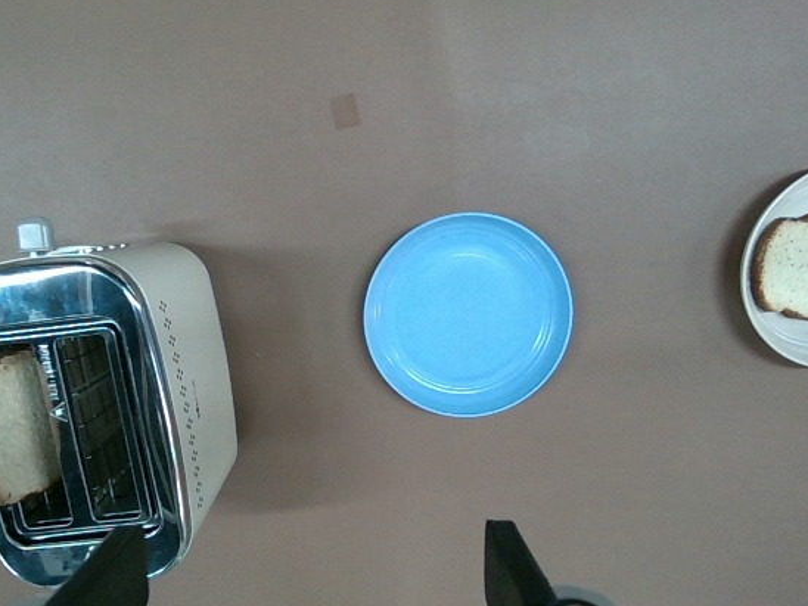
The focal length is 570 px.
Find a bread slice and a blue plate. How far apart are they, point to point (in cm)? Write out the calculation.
Bread slice: at (2, 432), depth ≈ 37.9 cm
Blue plate: at (466, 304), depth ≈ 55.7 cm
Offset in the image plane ≈ 35.6 cm
Depth offset = 55.7 - 37.9 = 17.8 cm
Straight-line distance = √(offset in the image plane² + depth offset²) = √(35.6² + 17.8²) = 39.8 cm
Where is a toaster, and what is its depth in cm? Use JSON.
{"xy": [117, 319], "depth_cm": 38.7}
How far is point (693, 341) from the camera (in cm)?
56.9
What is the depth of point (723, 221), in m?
0.547
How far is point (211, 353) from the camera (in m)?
0.516
